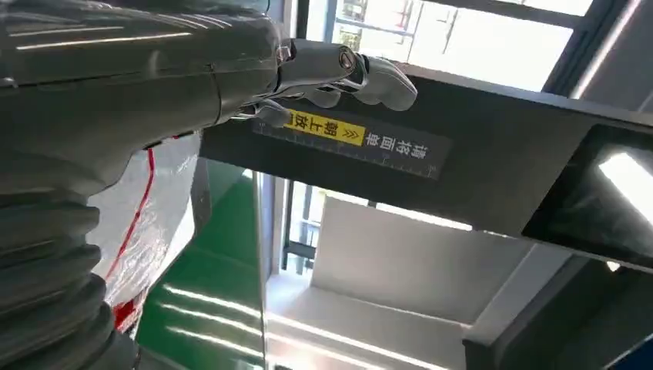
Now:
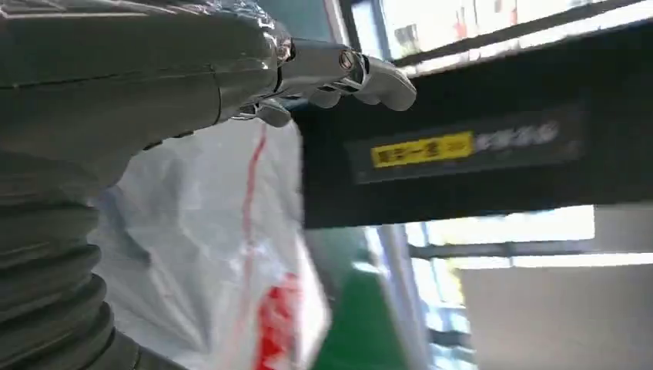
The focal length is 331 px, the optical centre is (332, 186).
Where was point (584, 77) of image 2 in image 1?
[461, 121]
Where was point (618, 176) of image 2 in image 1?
[452, 199]
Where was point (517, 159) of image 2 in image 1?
[393, 162]
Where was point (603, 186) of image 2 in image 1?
[440, 202]
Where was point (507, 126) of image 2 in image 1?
[393, 136]
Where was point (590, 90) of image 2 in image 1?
[461, 133]
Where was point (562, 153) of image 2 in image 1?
[425, 170]
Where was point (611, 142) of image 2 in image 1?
[458, 175]
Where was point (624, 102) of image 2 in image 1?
[477, 150]
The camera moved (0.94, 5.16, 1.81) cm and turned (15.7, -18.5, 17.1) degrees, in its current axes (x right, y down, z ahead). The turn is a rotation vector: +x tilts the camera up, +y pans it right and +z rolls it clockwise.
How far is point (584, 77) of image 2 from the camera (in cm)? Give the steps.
Same point in image 1: (461, 121)
Lens distortion: small
Without the rotation = (461, 121) rotated by (-15.7, 18.5, -17.1) degrees = (581, 150)
Disparity in y = 150 − 77 = 73 px
Pixels from centre = 150 − 186 = -36 px
Depth = (focal length × move down − pixels from centre × move ahead) / disparity = (331 × 5.16 − (-36) × 1.81) / 73 = (1707.96 − (-65.16)) / 73 = 1773.12 / 73 = 24.3 cm
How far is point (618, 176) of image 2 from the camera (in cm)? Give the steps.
Same point in image 1: (452, 199)
Lens distortion: small
Without the rotation = (452, 199) rotated by (-15.7, 18.5, -17.1) degrees = (615, 240)
Disparity in y = 240 − 176 = 64 px
Pixels from centre = 240 − 186 = 54 px
Depth = (focal length × move down − pixels from centre × move ahead) / disparity = (331 × 5.16 − 54 × 1.81) / 64 = (1707.96 − 97.74) / 64 = 1610.22 / 64 = 25.2 cm
